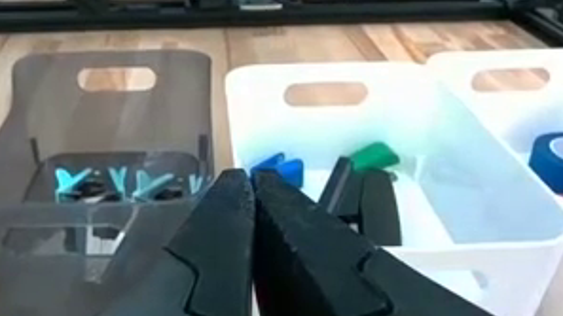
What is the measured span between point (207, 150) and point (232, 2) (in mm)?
345

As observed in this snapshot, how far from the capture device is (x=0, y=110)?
523mm

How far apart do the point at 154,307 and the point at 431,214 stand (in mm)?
361

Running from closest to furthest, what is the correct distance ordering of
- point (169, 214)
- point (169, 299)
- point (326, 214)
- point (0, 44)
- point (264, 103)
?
point (169, 299), point (326, 214), point (169, 214), point (264, 103), point (0, 44)

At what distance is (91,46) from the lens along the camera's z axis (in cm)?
66.9

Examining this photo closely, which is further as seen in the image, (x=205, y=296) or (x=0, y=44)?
(x=0, y=44)

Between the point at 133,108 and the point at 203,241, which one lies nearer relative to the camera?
the point at 203,241

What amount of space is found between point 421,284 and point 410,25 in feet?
2.40

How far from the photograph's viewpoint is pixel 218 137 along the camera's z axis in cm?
47.6

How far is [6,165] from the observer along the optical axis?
37.6cm

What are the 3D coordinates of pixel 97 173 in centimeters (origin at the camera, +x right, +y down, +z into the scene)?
(-13.3, 1.1, 43.5)

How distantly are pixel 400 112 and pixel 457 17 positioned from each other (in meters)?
0.40

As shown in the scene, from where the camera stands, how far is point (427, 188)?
42.1 centimetres

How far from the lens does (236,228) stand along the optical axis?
8.2 cm

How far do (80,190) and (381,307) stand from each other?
37.9cm

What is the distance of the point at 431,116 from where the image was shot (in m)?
0.42

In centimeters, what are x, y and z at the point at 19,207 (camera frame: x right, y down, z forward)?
(-11.9, 2.3, 27.0)

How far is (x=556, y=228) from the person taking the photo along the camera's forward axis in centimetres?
27.7

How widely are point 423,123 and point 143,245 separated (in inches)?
8.68

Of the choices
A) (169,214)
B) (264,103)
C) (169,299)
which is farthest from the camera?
(264,103)

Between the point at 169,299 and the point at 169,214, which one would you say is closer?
the point at 169,299

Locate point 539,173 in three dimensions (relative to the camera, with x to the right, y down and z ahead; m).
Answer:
(0.168, 0.009, 0.431)

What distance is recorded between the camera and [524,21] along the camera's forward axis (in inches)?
30.54
